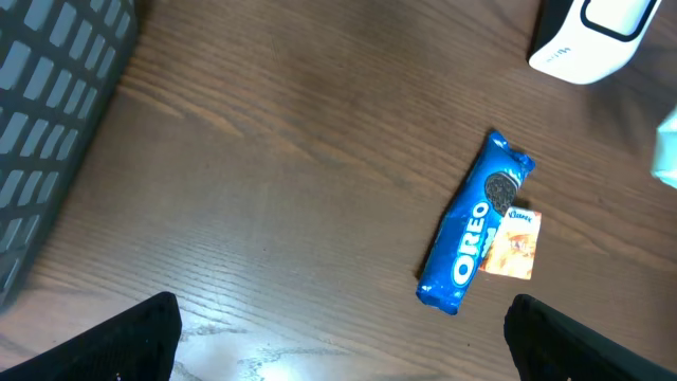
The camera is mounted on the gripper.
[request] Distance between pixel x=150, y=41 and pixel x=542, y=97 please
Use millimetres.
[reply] 430
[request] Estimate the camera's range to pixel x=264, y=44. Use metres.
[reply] 0.351
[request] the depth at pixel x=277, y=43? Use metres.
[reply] 0.353
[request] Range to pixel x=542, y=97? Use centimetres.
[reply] 40.3
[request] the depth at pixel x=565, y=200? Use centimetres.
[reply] 40.4
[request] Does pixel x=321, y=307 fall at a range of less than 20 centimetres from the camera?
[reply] No
